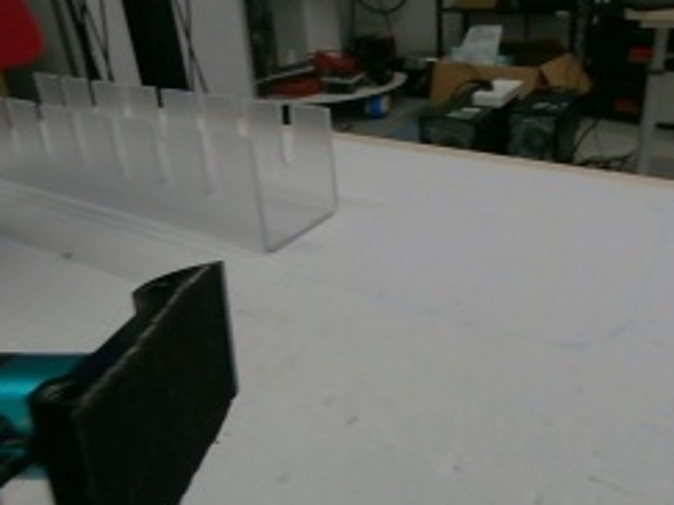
- is the surface at (x=148, y=201) further away than 30 inches from cam
(Y/N)
- N
- How far is the surface at (x=300, y=159) from the surface at (x=170, y=467)?
- Around 12.1 inches.
- Point to a rack, then give the depth in inches.
- (x=162, y=156), 14.2 inches
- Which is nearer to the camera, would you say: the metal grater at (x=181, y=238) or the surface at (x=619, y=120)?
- I can't see the metal grater here.
